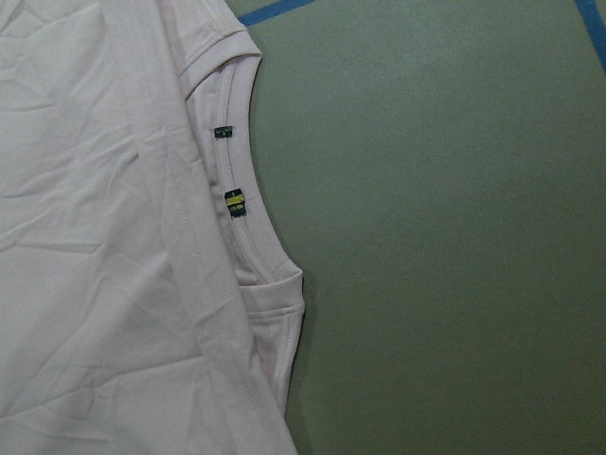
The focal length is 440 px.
Let me know whether the small tag located at (x=235, y=201) is farther from the camera than 0.55 m.
Options: Yes | No
No
Let me know whether pixel (x=321, y=254) is farther from the camera than 0.19 m.
Options: No | Yes
Yes
Let me know whether pixel (x=338, y=34) is farther from the camera than 0.6 m.
Options: Yes | No
No
Let me know whether pixel (x=566, y=169) is farther from the camera than 0.5 m.
Options: Yes | No
No
Let me know whether pixel (x=86, y=240) is farther from the camera than 0.7 m.
Options: No | Yes
No
Let me know whether pixel (x=278, y=161) is farther from the camera than 0.2 m.
Options: Yes | No
Yes
Pixel (x=120, y=250): less than 0.5 m from camera?
Options: Yes | No
Yes
What's the 3D distance pixel (x=86, y=240) to the small tag located at (x=235, y=201)?
Options: 0.023 m | 0.110 m | 0.010 m | 0.050 m
0.110 m
